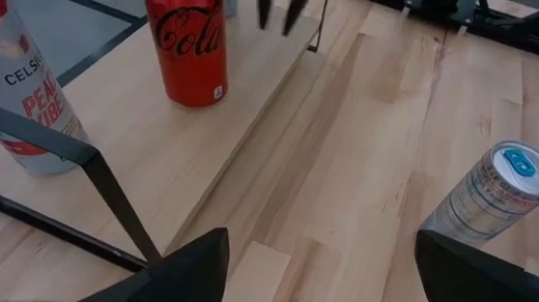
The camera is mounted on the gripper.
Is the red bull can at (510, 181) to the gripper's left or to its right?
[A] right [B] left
[A]

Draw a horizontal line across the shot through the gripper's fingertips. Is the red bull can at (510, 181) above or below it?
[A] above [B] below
[A]

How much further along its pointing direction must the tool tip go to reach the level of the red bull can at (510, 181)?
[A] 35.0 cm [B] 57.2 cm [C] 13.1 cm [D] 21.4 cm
[C]

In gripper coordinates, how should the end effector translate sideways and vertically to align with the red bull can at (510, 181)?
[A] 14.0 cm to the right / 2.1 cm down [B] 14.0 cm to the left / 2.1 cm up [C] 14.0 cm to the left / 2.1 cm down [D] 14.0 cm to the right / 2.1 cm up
[A]

